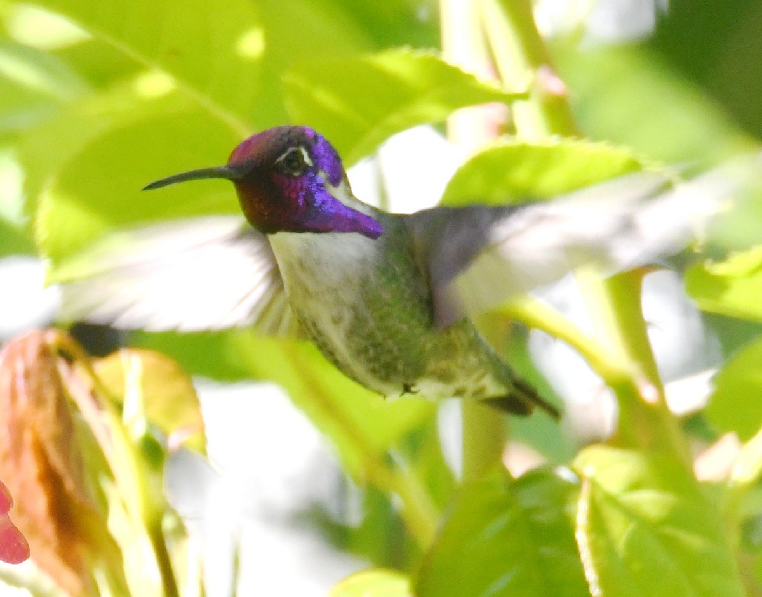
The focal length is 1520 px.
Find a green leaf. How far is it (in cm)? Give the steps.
Position in the image: (381, 97)
Endpoints: (287, 103), (522, 94)
Apparent span = sqrt((522 - 287)^2 + (103 - 94)^2) = 235 px
Physical span: about 3.7 cm
Distance = focal length * physical span / apparent span = 1520 * 3.7 / 235 = 23.9 cm
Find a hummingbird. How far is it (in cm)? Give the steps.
Position in the image: (369, 267)
Endpoints: (67, 285), (684, 240)
Apparent span = sqrt((684 - 67)^2 + (285 - 240)^2) = 619 px
Physical span: about 10.5 cm
Distance = focal length * physical span / apparent span = 1520 * 10.5 / 619 = 25.8 cm
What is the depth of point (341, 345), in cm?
25.9
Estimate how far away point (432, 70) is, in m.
0.230
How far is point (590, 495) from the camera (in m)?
0.220
